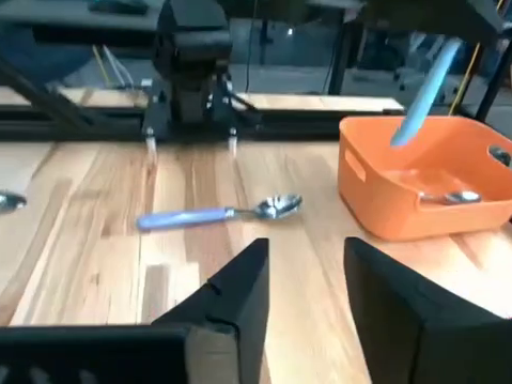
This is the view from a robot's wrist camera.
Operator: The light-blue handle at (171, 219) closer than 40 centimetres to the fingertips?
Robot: yes
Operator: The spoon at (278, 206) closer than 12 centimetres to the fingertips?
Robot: no
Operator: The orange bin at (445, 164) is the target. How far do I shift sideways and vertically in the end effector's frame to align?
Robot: right: 21.4 centimetres, then down: 7.0 centimetres
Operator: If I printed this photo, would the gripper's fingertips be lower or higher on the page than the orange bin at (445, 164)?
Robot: lower
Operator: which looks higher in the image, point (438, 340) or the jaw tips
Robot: the jaw tips
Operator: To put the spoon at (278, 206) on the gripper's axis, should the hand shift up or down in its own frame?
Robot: down
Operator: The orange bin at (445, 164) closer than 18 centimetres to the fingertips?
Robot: no
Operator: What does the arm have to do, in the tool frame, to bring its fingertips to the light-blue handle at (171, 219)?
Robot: left: 11.4 centimetres, then down: 8.7 centimetres, then forward: 21.1 centimetres
